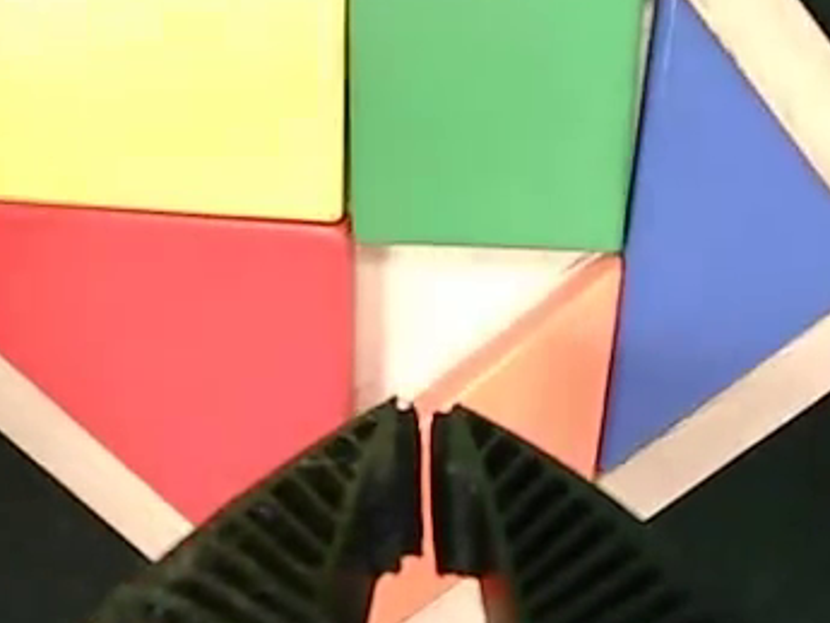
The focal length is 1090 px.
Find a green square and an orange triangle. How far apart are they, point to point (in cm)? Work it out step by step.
Green square: pixel (491, 70), depth ≈ 13.5 cm
Orange triangle: pixel (540, 381), depth ≈ 15.1 cm
Difference in the image plane ≈ 4.0 cm
Depth difference = 15.1 - 13.5 = 1.6 cm
Straight-line distance = √(difference in the image plane² + depth difference²) = √(4.0² + 1.6²) = 4.3 cm
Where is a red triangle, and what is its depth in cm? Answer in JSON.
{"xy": [186, 335], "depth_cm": 15.2}
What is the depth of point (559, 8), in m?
0.132
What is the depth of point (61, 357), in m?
0.153
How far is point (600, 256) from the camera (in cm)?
14.8
